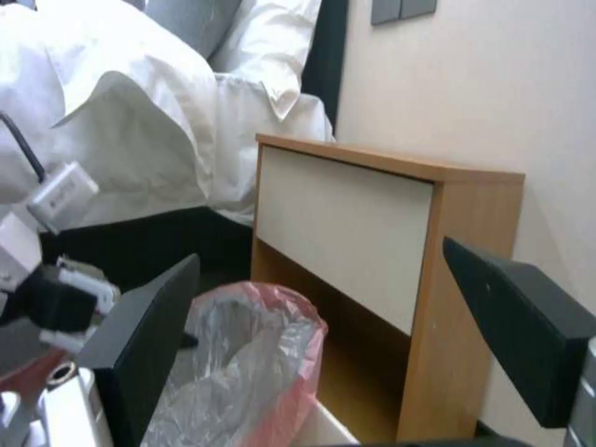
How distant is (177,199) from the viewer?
22.04 inches

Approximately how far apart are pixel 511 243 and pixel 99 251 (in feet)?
2.472

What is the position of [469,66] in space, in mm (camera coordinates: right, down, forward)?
(350, -245, 615)

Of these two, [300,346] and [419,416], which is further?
[419,416]

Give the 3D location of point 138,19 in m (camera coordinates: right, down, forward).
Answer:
(-0.245, -0.235, 0.454)

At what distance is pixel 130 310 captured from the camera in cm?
8.7

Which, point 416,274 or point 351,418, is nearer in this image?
point 416,274

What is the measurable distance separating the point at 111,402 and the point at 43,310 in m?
0.191

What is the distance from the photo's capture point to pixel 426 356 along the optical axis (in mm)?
398

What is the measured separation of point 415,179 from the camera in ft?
1.204

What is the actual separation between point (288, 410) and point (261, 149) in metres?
0.437

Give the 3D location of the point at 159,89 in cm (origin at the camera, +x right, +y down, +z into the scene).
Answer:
(-19.1, -14.0, 41.1)

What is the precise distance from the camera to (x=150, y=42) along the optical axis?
42.9 centimetres

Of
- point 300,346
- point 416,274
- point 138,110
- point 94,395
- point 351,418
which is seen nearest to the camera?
point 94,395

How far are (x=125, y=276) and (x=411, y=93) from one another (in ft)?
2.268

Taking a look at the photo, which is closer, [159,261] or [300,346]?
[300,346]

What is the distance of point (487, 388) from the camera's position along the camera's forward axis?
62.4 centimetres

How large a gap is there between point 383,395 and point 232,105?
1.867 ft

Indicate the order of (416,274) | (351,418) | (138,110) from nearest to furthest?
1. (416,274)
2. (138,110)
3. (351,418)

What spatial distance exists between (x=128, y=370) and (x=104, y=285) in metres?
0.188

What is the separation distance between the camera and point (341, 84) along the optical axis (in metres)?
0.878

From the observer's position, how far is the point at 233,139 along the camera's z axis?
2.211ft

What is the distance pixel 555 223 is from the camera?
0.521 m
